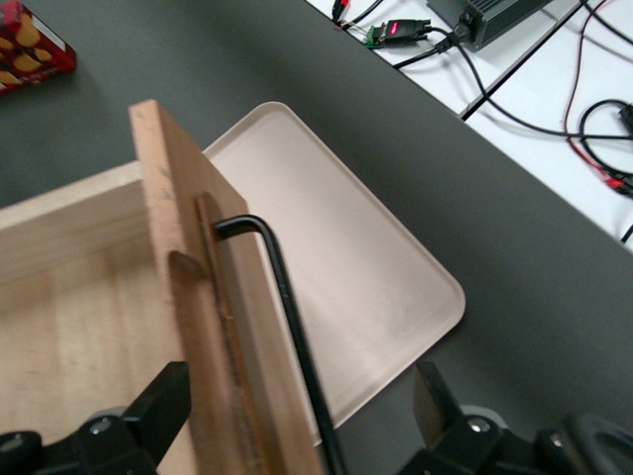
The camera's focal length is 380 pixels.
So is the handle at 295,318 further from the camera than 10 cm, would you say? Return a boolean. true
Give the pixel coordinates of a beige tray. 366,286
Work out how far the spot at pixel 399,425 is from the camera's viewpoint. Report lengths in cm. A rough figure will do. Leave out the unit. 41
Between the spot at pixel 113,386 and the spot at pixel 561,191, what's the distance? Report lengths in cm. A rough figure will do. Leave out the unit. 49
